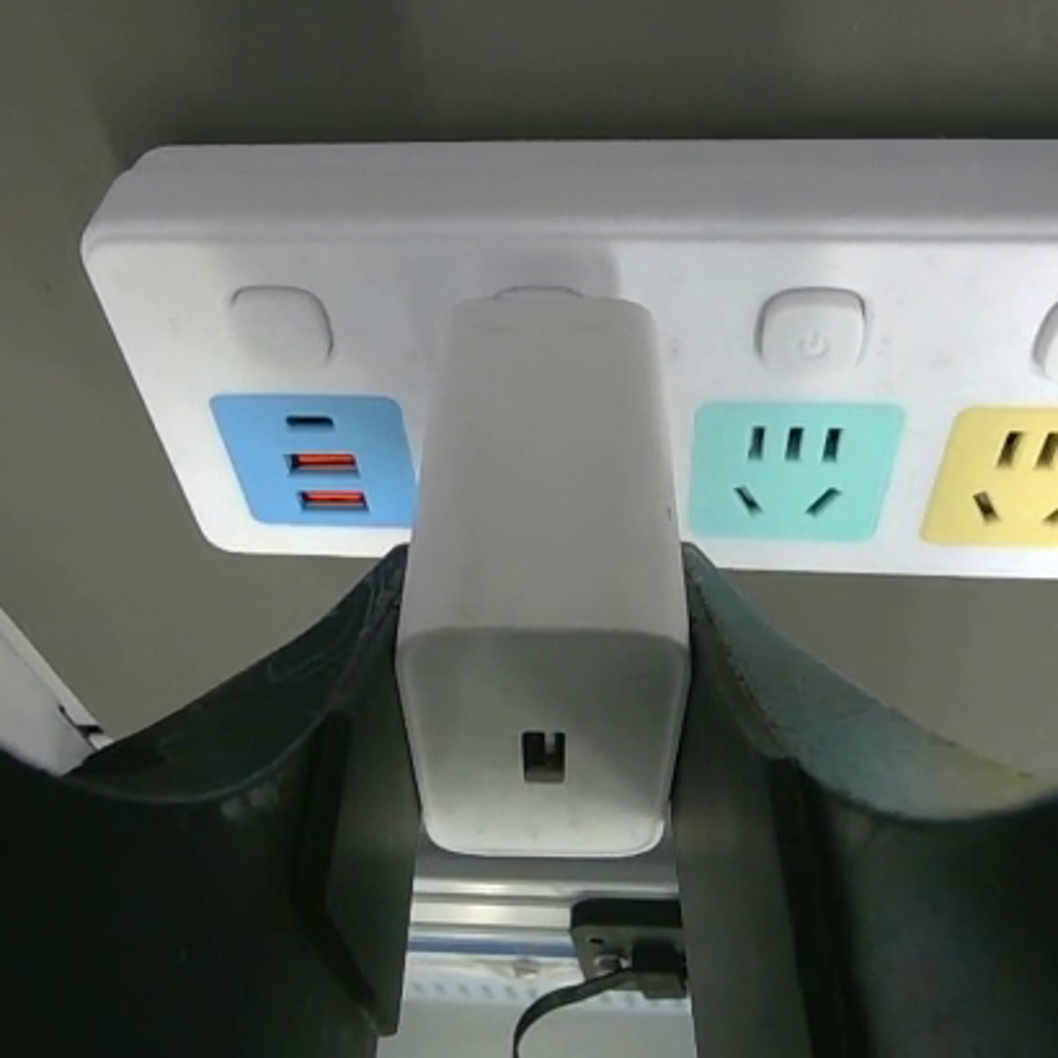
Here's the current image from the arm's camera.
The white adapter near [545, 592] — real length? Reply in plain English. I'd put the white adapter near [545, 592] at 7.4 cm.
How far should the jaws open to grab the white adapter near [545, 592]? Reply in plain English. Probably around 3.0 cm.
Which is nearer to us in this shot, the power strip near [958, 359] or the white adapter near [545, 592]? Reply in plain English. That's the white adapter.
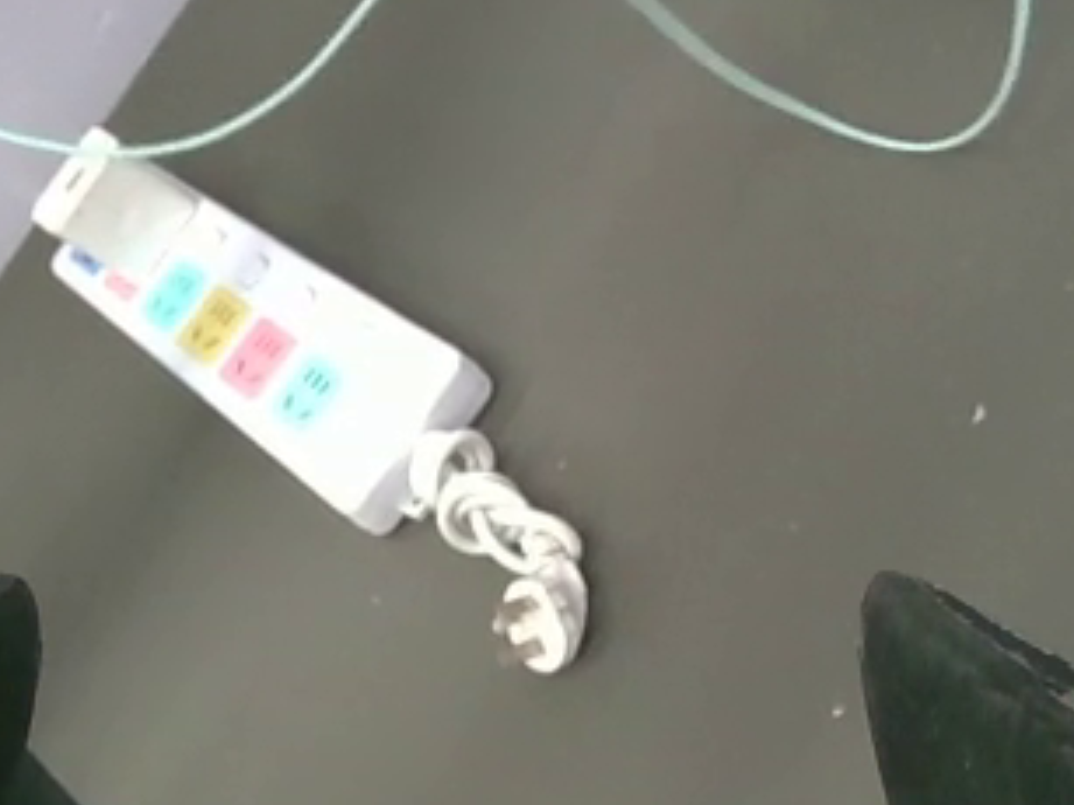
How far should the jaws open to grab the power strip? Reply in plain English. Probably around 7.7 cm.
